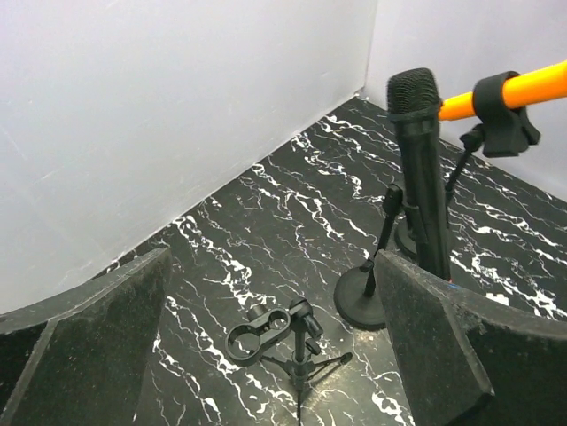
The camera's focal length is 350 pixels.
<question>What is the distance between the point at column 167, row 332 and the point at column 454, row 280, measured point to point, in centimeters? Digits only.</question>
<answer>51.9</answer>
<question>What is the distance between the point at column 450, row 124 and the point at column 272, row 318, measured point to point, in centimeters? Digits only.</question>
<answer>75.7</answer>
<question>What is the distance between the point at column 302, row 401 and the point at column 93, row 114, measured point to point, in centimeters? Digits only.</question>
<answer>53.4</answer>
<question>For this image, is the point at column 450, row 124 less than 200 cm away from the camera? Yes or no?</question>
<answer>yes</answer>
